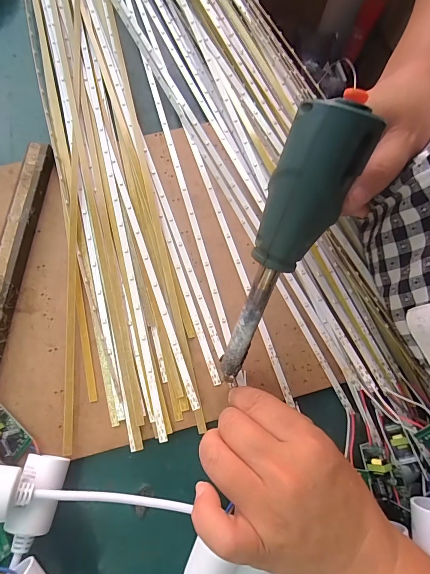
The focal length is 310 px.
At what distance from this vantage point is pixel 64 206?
10.78 inches

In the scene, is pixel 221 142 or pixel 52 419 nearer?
pixel 52 419

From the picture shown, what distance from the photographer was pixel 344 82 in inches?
37.39

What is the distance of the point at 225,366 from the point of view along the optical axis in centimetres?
22.1

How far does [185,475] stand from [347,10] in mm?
1146

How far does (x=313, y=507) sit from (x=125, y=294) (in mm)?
187

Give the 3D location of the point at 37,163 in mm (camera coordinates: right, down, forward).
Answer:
(-160, -111, 269)

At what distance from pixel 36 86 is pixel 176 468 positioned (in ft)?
1.23

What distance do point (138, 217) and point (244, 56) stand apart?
7.77 inches

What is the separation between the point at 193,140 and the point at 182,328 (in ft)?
0.59

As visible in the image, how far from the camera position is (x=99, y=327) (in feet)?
0.82

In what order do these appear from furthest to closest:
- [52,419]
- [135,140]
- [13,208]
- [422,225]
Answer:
[135,140], [13,208], [52,419], [422,225]

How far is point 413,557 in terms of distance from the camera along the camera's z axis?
0.18 meters

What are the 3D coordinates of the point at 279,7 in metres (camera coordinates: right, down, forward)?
(0.160, -0.722, 0.818)

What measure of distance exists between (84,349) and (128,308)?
0.05 meters

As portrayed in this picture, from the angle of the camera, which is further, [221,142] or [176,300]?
[221,142]

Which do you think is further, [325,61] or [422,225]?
[325,61]

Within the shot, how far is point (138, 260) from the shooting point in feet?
0.87

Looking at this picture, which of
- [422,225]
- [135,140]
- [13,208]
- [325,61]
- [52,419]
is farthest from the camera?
[325,61]

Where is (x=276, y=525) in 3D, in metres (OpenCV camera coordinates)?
(0.031, 0.122, 0.166)

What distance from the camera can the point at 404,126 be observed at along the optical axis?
201 millimetres

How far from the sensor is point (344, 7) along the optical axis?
0.85 metres

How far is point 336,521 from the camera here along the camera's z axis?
171 mm
